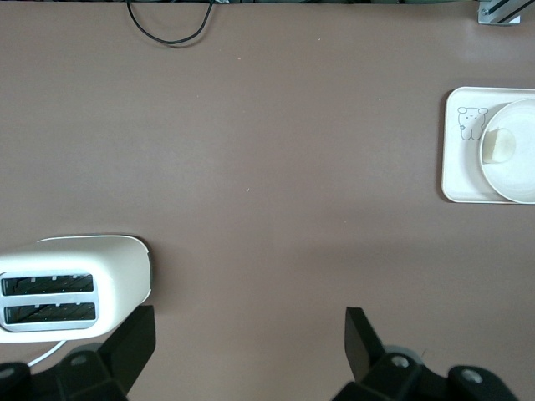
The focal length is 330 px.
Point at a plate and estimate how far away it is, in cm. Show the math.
Position in the image: (512, 177)
Opposite edges: (506, 105), (506, 198)
Span in pixels = 198 - 105 = 93 px
True span ~ 18.1 cm
Depth = focal length * true span / span in pixels = 330 * 18.1 / 93 = 64.2 cm
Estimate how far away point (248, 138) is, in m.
0.616
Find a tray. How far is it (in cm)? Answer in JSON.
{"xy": [471, 106], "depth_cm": 62.3}
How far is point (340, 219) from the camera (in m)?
0.631
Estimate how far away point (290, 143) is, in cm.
61.9
